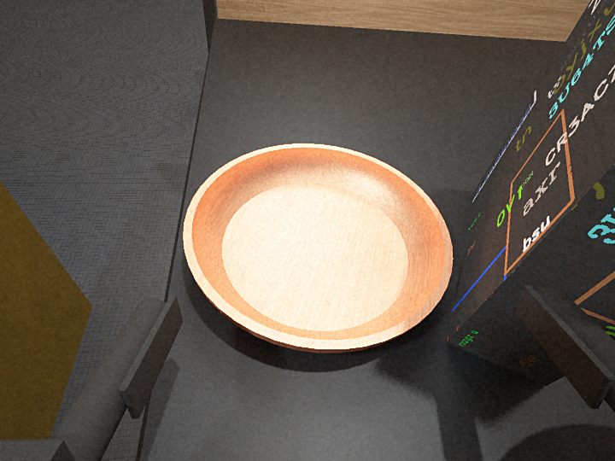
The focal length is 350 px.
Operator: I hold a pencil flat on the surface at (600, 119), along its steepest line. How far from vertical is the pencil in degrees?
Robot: 0°
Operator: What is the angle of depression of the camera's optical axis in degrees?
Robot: 48°
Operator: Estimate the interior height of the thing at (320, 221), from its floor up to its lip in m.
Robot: 0.018 m
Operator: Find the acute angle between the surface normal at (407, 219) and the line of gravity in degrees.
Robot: 44°
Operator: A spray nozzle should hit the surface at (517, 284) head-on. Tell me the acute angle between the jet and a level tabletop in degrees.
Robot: 0°
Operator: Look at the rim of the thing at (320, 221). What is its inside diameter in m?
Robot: 0.119 m
